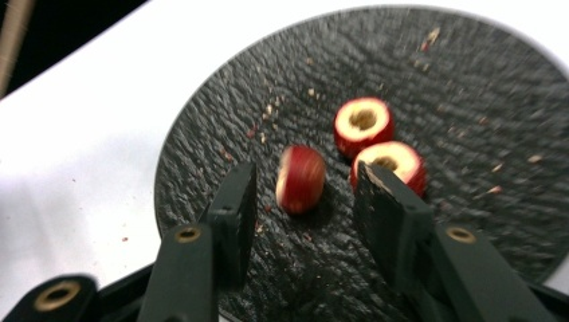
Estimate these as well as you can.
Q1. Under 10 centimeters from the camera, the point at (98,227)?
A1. no

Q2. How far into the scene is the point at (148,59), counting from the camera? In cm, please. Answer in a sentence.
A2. The image puts the point at (148,59) at a depth of 31.8 centimeters.

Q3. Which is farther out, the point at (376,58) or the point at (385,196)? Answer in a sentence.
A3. Of the pair the point at (376,58) and the point at (385,196), the one farther out is the point at (376,58).

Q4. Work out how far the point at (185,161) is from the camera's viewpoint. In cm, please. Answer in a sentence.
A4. The depth at the point at (185,161) is 17.7 centimeters.

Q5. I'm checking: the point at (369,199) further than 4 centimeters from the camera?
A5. yes

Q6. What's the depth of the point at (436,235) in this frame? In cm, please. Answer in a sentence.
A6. From the lens, the point at (436,235) is about 6.3 centimeters away.

